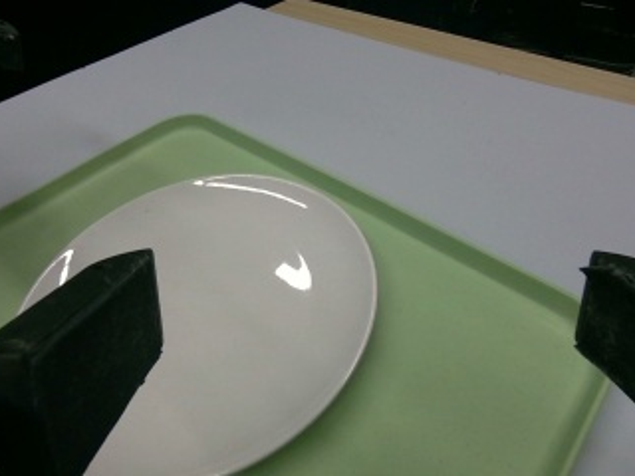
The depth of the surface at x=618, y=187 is 29.2 centimetres.
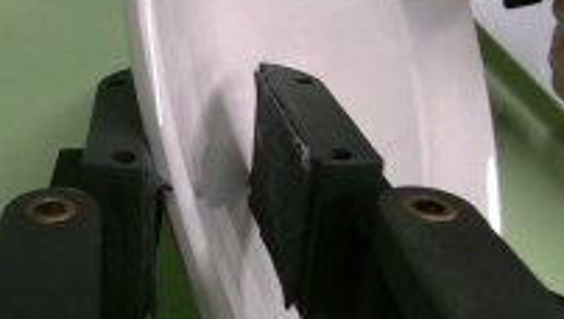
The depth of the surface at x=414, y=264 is 6.9 centimetres.
